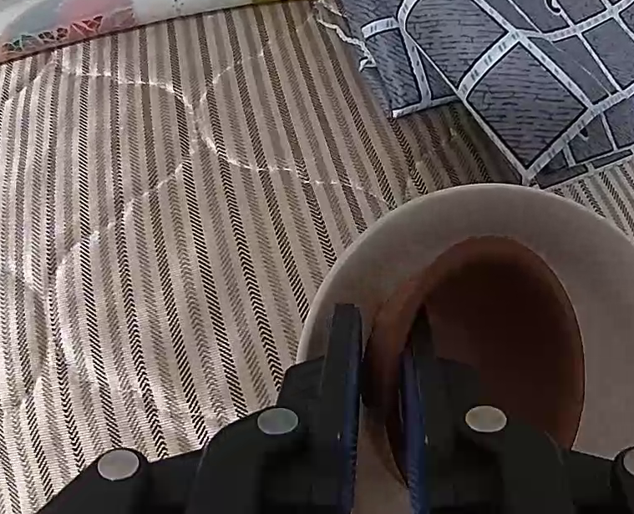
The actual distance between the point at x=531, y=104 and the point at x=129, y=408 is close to 18 cm.
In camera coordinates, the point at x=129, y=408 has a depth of 17 cm.
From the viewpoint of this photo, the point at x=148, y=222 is 20 cm away.
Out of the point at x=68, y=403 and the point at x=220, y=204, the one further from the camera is the point at x=220, y=204.
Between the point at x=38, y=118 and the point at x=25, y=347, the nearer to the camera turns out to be the point at x=25, y=347.
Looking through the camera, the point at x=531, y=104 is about 17 cm away.
